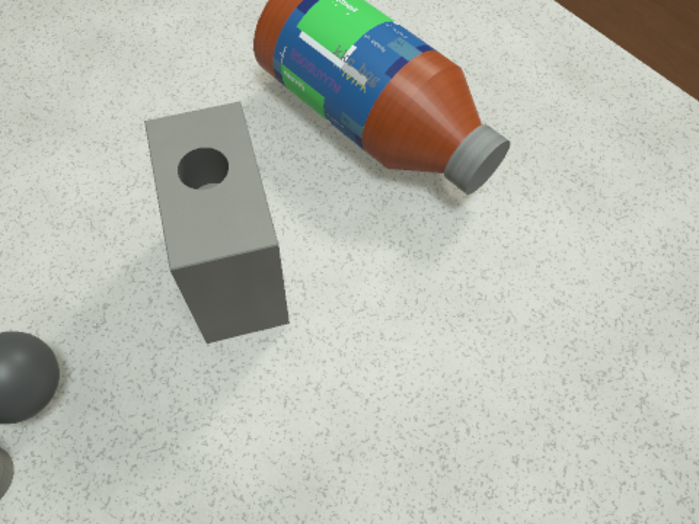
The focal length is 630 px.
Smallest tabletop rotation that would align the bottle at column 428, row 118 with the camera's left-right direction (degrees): 45
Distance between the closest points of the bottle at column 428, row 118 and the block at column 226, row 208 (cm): 5
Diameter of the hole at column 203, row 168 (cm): 2
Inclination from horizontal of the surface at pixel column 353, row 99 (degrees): 60
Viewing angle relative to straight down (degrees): 27
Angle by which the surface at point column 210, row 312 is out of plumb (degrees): 0
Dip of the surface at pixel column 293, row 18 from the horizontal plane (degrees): 33
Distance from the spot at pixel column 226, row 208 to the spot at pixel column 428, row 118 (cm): 11
